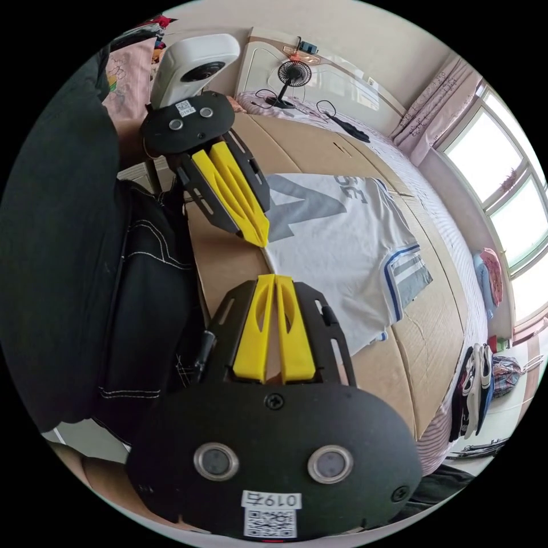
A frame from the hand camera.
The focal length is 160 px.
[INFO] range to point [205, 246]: 27 cm
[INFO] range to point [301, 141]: 53 cm
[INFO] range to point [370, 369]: 26 cm
